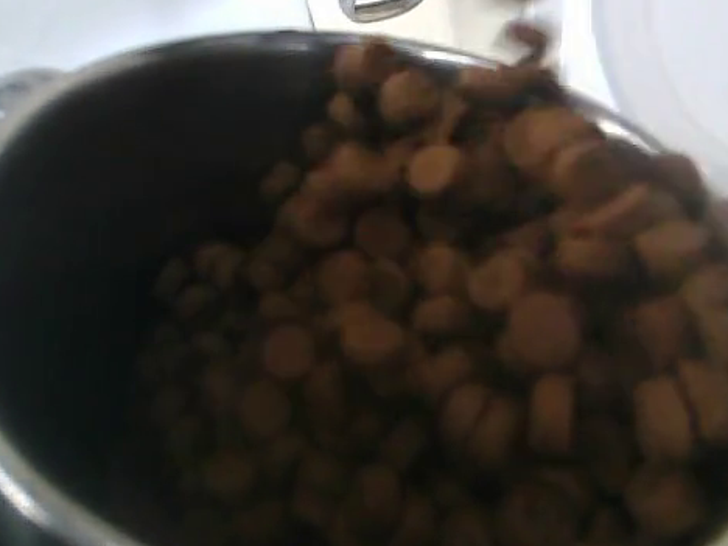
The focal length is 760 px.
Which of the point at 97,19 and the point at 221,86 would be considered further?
the point at 97,19

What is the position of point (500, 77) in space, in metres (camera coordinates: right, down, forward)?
(0.019, -0.027, 0.107)

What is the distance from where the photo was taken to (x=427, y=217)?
0.344ft

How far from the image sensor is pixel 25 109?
8.8 centimetres

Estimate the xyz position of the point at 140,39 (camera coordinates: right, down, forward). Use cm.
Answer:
(-15.4, -16.0, 51.4)

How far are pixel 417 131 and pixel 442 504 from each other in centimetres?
5.5

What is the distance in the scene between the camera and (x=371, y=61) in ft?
0.357

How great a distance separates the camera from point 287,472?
0.078m

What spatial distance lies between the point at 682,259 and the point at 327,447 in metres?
0.046

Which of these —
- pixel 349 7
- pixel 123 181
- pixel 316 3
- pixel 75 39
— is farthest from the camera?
pixel 316 3

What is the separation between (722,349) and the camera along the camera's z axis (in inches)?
3.32

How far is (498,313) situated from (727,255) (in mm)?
27

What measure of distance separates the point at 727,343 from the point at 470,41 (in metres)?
0.374

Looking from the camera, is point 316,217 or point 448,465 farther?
point 316,217

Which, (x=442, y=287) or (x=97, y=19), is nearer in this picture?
(x=442, y=287)

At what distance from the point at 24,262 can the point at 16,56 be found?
1.484 ft

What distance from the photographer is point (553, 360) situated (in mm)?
88

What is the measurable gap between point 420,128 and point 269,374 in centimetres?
4.2

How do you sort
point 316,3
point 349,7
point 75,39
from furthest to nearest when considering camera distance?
point 316,3 > point 75,39 > point 349,7

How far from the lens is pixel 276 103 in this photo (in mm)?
113

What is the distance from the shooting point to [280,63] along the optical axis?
11.0 centimetres

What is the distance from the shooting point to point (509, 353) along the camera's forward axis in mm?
89

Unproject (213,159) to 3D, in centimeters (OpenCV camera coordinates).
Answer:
(-2.3, -1.7, 11.3)
